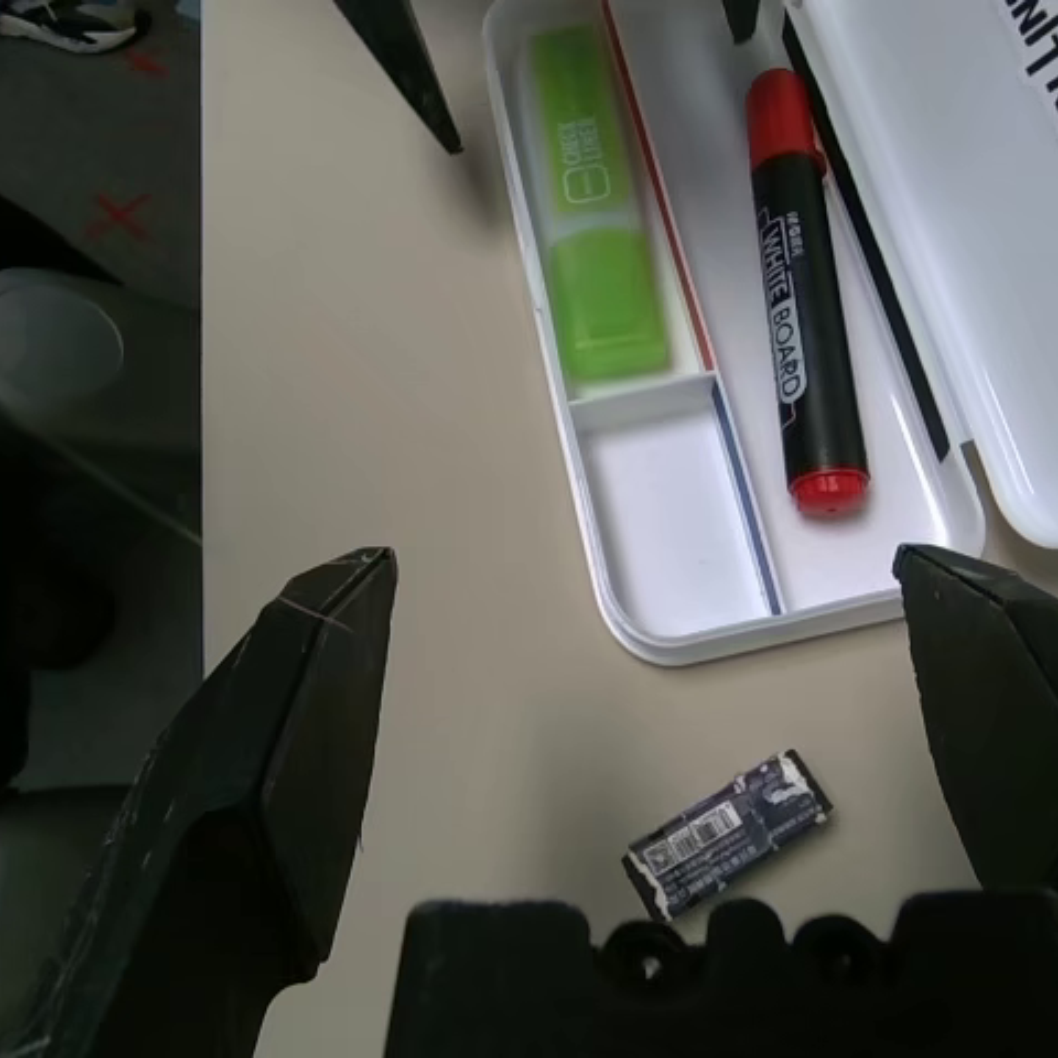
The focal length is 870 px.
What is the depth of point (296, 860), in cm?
8.7
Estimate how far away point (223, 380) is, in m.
0.240
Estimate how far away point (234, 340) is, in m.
0.244
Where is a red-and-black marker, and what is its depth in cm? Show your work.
Pixel: (821, 424)
Opposite edges: (766, 296), (836, 288)
Size in the image = sqrt((836 - 766)^2 + (296 - 288)^2) = 70 px
True size ≈ 1.7 cm
Distance = focal length * true size / size in the image = 870 * 1.7 / 70 = 21.1 cm
